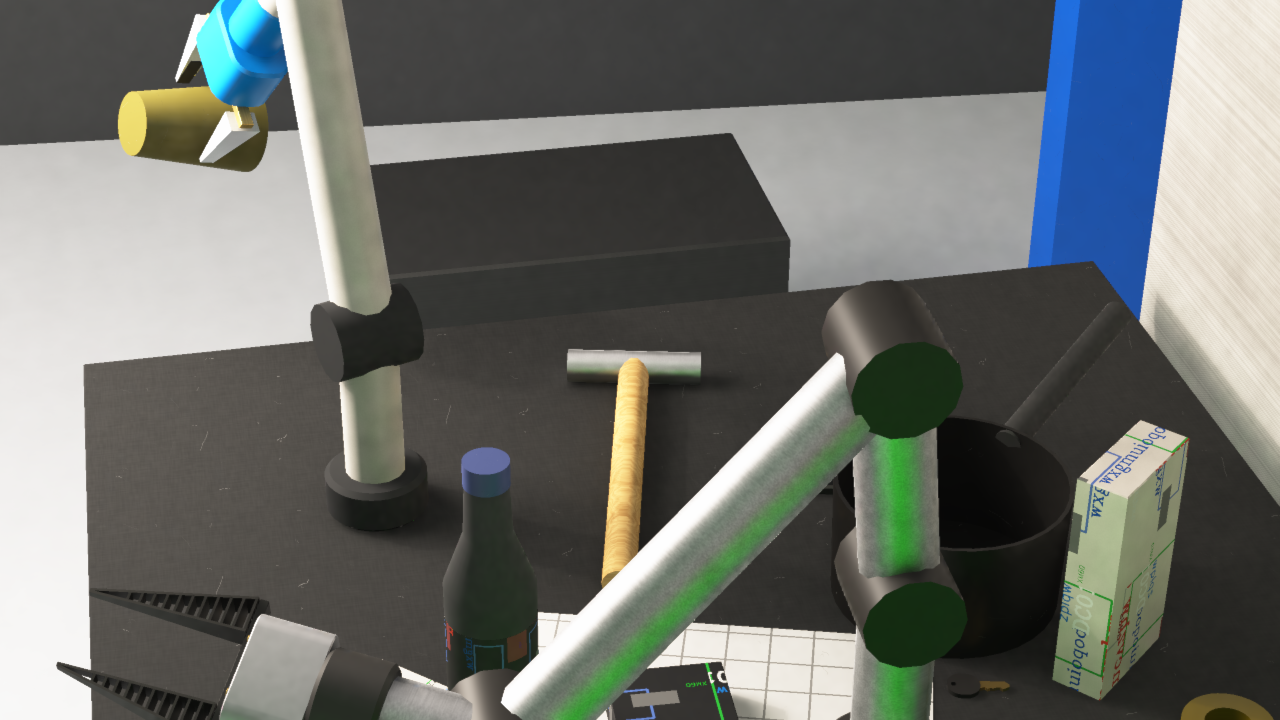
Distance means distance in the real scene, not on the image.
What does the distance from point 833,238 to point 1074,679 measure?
2066mm

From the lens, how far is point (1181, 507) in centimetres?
182.6

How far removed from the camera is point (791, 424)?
135.4 cm

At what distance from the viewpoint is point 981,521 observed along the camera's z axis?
5.884ft

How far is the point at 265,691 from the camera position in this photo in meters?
1.342

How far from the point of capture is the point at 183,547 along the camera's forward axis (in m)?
1.775

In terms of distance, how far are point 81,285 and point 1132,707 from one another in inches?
88.79

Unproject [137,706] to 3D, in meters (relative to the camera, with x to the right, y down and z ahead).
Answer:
(-0.285, 0.196, 1.347)

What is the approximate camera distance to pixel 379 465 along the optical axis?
70.00 inches

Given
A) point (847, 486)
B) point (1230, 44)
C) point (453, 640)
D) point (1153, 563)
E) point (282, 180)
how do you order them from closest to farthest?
point (453, 640) < point (1153, 563) < point (847, 486) < point (1230, 44) < point (282, 180)

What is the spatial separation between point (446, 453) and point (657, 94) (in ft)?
7.244

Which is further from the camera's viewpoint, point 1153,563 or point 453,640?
point 1153,563

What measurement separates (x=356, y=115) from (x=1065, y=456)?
24.66 inches

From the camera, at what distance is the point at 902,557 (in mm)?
1425

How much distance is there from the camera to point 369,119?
13.045 feet

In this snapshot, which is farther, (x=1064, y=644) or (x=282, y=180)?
(x=282, y=180)

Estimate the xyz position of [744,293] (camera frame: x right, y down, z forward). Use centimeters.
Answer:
(12.7, -8.1, 289.8)
